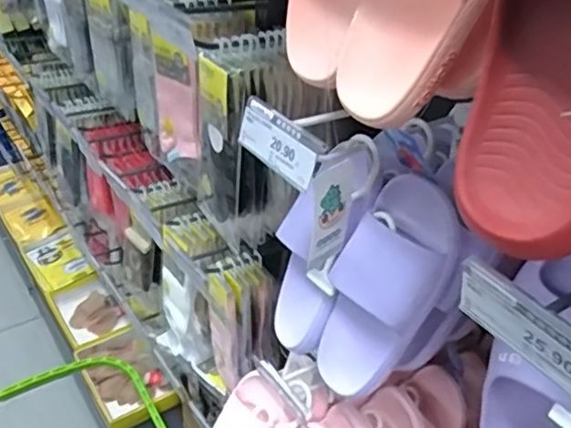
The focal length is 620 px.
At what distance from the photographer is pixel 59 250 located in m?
2.085

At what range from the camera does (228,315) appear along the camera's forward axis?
884mm

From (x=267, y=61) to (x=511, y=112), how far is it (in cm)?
42.0

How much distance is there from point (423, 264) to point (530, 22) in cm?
28.9

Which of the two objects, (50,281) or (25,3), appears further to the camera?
(50,281)

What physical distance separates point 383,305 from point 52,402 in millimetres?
1323

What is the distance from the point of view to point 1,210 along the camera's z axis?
2.443 meters

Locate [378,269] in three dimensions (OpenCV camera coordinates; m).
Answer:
(0.088, 0.053, 0.593)

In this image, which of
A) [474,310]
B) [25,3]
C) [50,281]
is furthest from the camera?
[50,281]

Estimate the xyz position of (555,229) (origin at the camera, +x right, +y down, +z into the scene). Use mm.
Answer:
(134, 7, 310)

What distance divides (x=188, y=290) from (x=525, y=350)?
69.9 cm

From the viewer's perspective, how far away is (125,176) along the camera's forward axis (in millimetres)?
1042

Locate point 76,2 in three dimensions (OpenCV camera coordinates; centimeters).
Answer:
(-35.6, -36.0, 105.8)

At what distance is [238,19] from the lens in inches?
31.87

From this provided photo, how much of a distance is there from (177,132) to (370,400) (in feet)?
1.459

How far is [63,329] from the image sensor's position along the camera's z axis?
1954mm

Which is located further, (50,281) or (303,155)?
(50,281)

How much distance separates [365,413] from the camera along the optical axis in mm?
810

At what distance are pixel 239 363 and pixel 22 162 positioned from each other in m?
1.469

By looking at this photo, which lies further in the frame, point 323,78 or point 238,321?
point 238,321

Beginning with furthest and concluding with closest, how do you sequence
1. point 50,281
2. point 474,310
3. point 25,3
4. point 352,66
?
point 50,281, point 25,3, point 352,66, point 474,310

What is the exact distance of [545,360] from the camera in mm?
343

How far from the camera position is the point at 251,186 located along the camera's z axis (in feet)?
2.459
